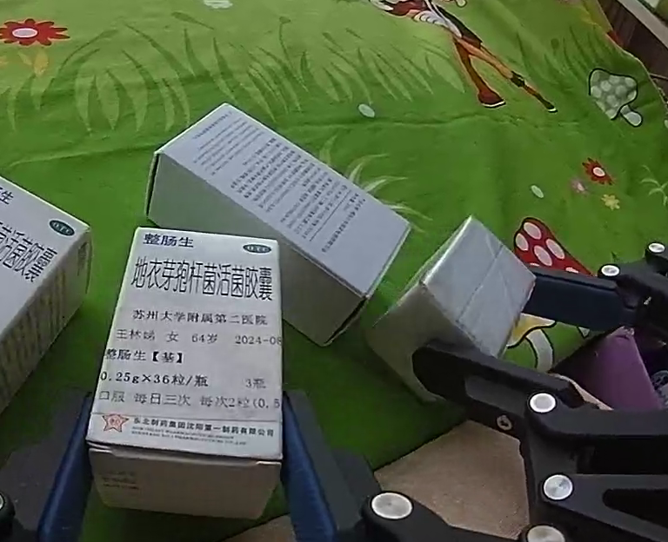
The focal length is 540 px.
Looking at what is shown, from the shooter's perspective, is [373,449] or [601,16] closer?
[373,449]

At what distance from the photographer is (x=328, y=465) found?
0.094 meters

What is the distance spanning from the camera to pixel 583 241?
309mm

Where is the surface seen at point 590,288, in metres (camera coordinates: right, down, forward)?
(0.090, 0.006, 0.172)

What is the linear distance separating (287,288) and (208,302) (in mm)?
56

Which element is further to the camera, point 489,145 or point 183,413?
point 489,145

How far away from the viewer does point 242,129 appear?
7.32 inches

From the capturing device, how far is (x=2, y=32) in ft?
0.737

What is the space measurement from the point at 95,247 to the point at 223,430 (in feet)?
0.336

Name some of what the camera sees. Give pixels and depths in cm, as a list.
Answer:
- labelled box [193,348]: 11.4 cm
- green cartoon cloth [105,80]: 22.8 cm

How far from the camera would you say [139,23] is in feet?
0.883

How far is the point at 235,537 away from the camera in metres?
0.139

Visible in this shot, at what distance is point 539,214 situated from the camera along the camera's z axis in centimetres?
30.7

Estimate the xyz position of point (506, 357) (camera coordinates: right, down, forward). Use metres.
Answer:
(0.077, 0.037, 0.225)

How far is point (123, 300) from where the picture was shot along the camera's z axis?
0.116 metres

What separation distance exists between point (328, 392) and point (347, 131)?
14.5 centimetres

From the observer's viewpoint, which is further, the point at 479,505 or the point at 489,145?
the point at 489,145

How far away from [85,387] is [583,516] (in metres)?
0.138
